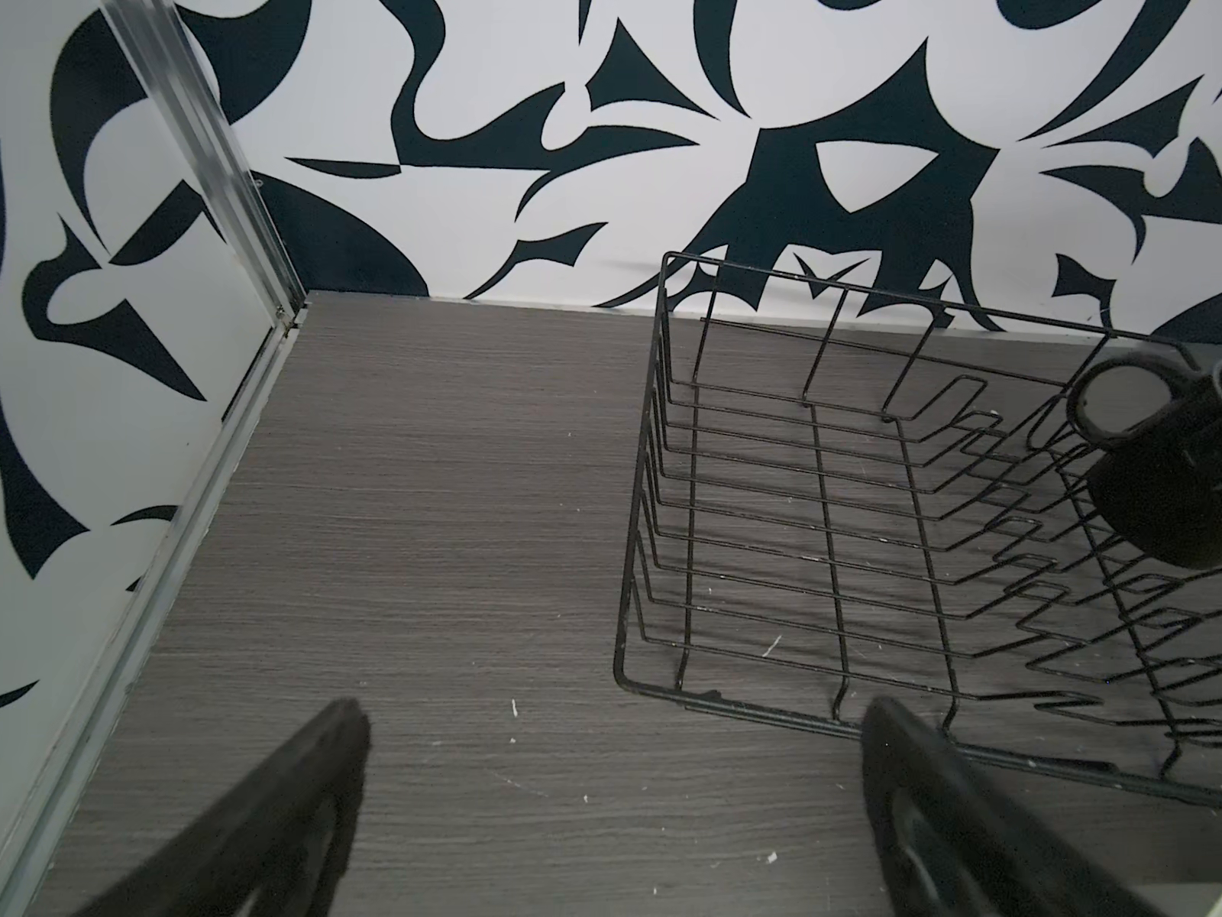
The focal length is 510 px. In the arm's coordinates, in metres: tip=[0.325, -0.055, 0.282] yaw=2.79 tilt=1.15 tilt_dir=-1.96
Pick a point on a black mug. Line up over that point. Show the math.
Black mug: at (1197, 488)
Where the gripper would land: (567, 835)
Gap right in the picture ≈ 0.345 m
Gap up in the picture ≈ 0.138 m
Picture right, in the arm's axes = (cos(yaw), sin(yaw)) = (cos(2.79), sin(2.79)) = (-0.939, 0.344)
Picture up, in the arm's axes = (-sin(yaw), cos(yaw)) = (-0.344, -0.939)
Move = gap right * picture right + gap up * picture up = 0.345 * (-0.939, 0.344) + 0.138 * (-0.344, -0.939) = (-0.371, -0.011) m
Goal = tip + move = (0.325, -0.055) + (-0.371, -0.011) = (-0.046, -0.066) m
Length of the move = sqrt((-0.371)^2 + (-0.011)^2) = 0.371 m
Lined up to begin with (within 0.02 m)? 0.371 >= 0.02, so no
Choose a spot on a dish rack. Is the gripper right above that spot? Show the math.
Dish rack: at (872, 542)
Where the gripper would land: (567, 835)
Gap right in the picture ≈ 0.246 m
Gap up in the picture ≈ 0.185 m
Picture right, in the arm's axes = (cos(yaw), sin(yaw)) = (cos(2.79), sin(2.79)) = (-0.939, 0.344)
Picture up, in the arm's axes = (-sin(yaw), cos(yaw)) = (-0.344, -0.939)
Move = gap right * picture right + gap up * picture up = 0.246 * (-0.939, 0.344) + 0.185 * (-0.344, -0.939) = (-0.295, -0.089) m
Goal = tip + move = (0.325, -0.055) + (-0.295, -0.089) = (0.030, -0.144) m
Length of the move = sqrt((-0.295)^2 + (-0.089)^2) = 0.308 m
Lined up (within 0.02 m)? 0.308 >= 0.02, so no
